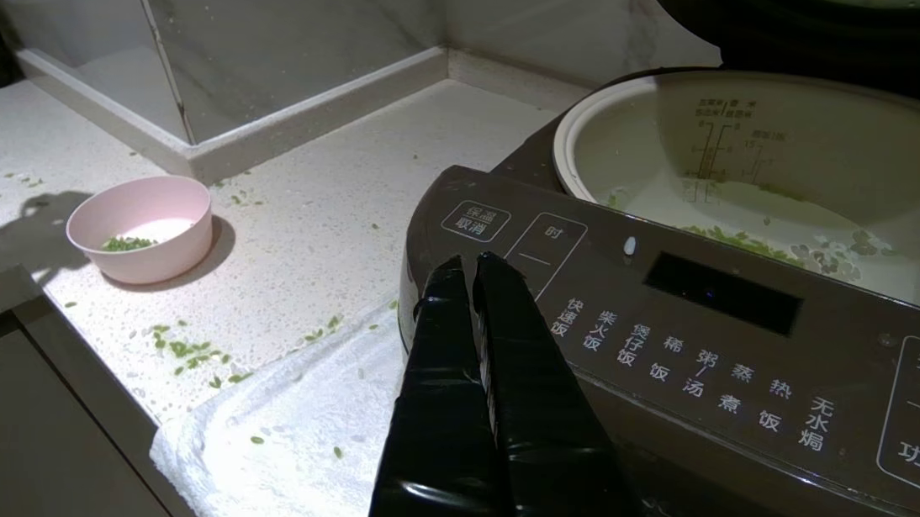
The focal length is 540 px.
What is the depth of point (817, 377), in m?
0.139
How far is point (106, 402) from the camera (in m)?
0.639
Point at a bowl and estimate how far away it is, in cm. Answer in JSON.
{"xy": [158, 207], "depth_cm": 52.4}
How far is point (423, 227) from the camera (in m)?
0.200
